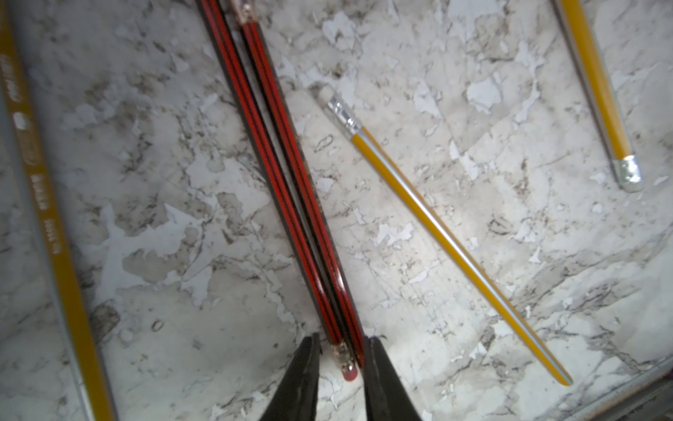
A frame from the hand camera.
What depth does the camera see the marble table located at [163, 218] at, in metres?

0.086 m

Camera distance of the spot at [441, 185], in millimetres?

101 mm

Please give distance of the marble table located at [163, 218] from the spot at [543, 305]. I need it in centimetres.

17.7 cm

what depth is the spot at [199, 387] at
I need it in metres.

0.098 m

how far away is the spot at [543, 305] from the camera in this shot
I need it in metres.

0.120 m

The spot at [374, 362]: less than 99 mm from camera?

yes

